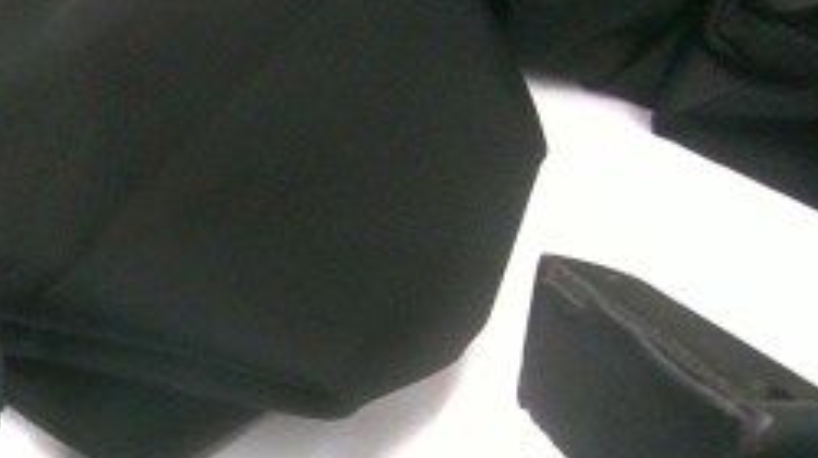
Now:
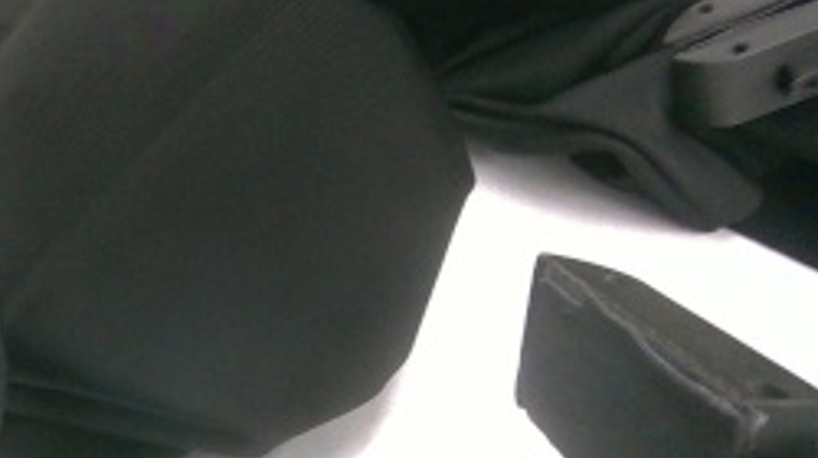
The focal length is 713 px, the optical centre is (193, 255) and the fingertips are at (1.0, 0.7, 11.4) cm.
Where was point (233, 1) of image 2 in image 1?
out of view
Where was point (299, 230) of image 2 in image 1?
[378, 188]
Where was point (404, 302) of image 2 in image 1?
[482, 265]
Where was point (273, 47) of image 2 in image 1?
[353, 0]
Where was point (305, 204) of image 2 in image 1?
[384, 162]
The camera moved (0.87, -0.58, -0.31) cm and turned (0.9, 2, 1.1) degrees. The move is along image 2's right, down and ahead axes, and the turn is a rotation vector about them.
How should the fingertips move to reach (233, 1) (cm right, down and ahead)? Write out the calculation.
In image 1: out of view, so can't triangulate
Depth ≈ 13.2 cm
Right of the camera = (x - centre x) * depth / focal length = (233 - 193) * 13.2 / 713 = 0.7 cm
Down from the camera = (y - centre y) * depth / focal length = (1 - 255) * 13.2 / 713 = -4.7 cm
From the fingertips = (right, down, depth) - fingertips = (0.7, -4.7, 13.2) - (1.0, 0.7, 11.4) = (-0.3, -5.4, 1.8) cm
If I closed now, would that point be between the fingertips? no
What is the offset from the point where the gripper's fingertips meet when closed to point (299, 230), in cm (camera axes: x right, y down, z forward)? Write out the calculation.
In image 1: (378, 188)
Lens distortion: small
Corrected for the turn = (378, 188) rotated by (-0.9, -2, -1.1) degrees = (350, 197)
Disparity in x = 350 - 299 = 51 px
Pixels from centre = 350 - 193 = 157 px
Depth = (focal length * move right - pixels from centre * move ahead) / disparity = (713 * 0.87 - 157 * (-0.31)) / 51 = (620.31 - (-48.67)) / 51 = 668.98 / 51 = 13.1 cm
Right of the camera = (x - centre x) * depth / focal length = (299 - 193) * 13.1 / 713 = 1.9 cm
Down from the camera = (y - centre y) * depth / focal length = (230 - 255) * 13.1 / 713 = -0.5 cm
From the fingertips = (right, down, depth) - fingertips = (1.9, -0.5, 13.1) - (1.0, 0.7, 11.4) = (0.9, -1.2, 1.7) cm
If I closed now, would that point be between the fingertips? no
